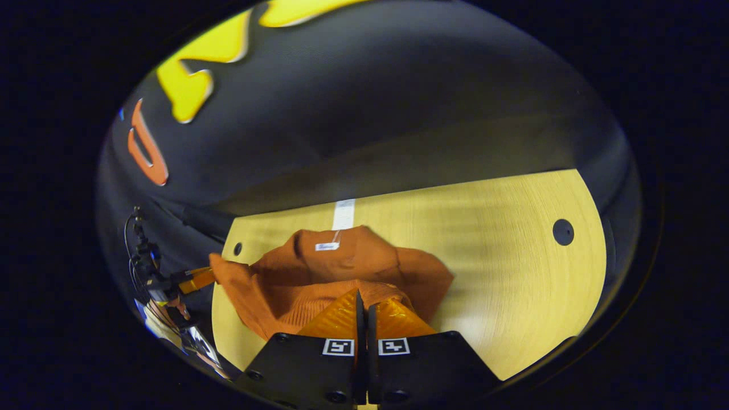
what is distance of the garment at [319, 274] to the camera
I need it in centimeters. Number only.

34.0

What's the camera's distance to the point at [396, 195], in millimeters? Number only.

387

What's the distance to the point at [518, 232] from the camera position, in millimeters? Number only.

236

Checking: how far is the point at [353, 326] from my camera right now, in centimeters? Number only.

8.1

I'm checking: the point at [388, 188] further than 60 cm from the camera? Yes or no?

No.

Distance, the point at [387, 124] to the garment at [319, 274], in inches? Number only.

12.7

